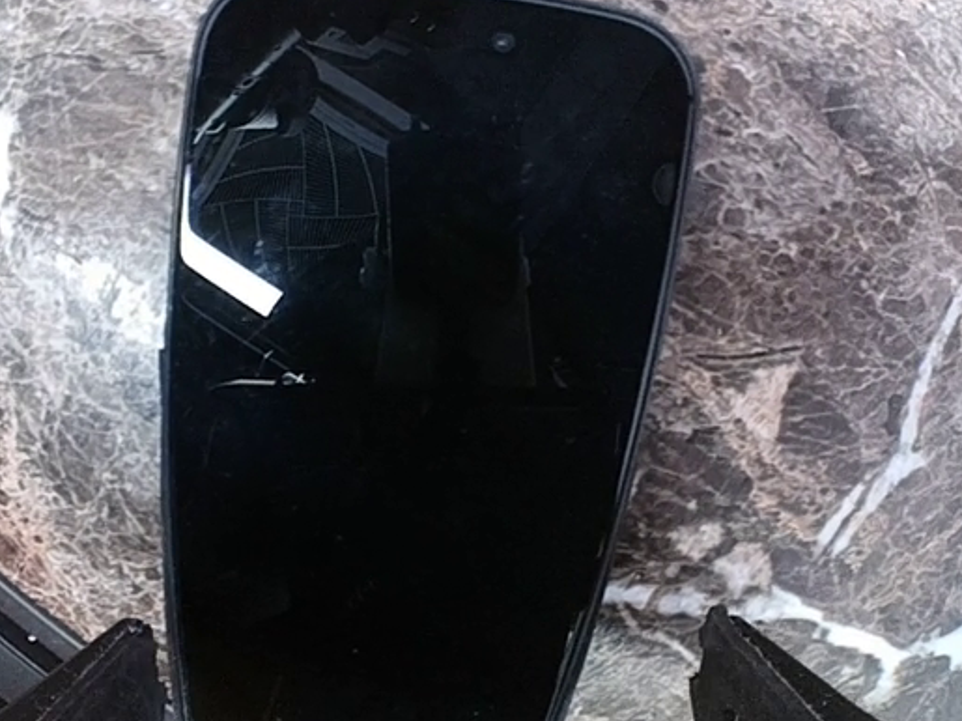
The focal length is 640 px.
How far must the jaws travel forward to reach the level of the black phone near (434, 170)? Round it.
around 4 centimetres
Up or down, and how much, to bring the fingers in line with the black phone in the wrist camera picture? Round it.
7 centimetres up
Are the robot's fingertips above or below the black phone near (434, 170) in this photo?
below
